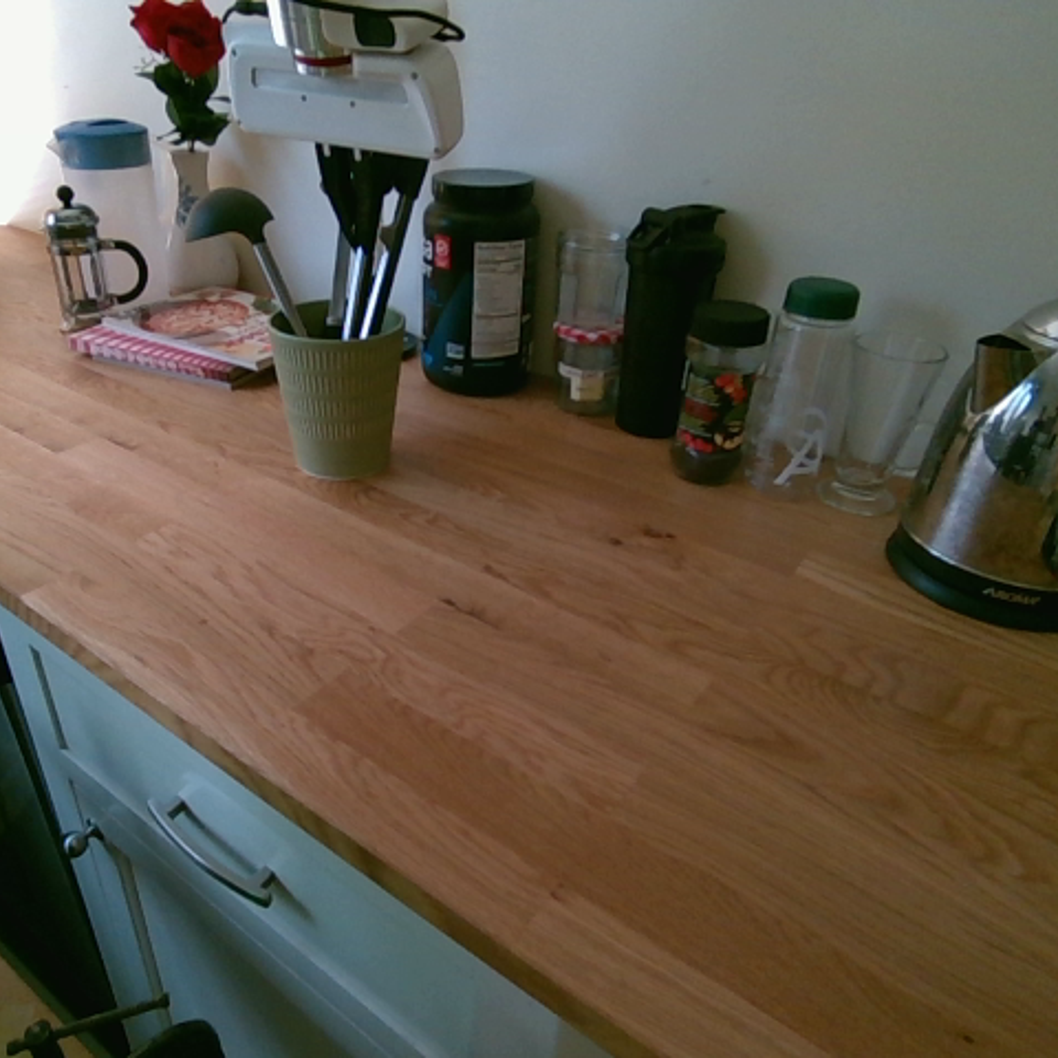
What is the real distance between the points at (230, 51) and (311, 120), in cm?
8.3
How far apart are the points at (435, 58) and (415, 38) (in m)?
0.027
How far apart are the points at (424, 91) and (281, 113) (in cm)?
14.1
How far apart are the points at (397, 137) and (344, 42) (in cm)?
7.6
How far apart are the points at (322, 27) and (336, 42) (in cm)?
1.3
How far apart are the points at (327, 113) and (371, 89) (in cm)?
4.7
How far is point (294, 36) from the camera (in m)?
0.620
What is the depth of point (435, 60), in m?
0.622
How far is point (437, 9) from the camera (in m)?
0.616
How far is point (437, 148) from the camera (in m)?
0.652
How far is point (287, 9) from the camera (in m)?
0.609
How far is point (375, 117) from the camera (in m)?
0.660
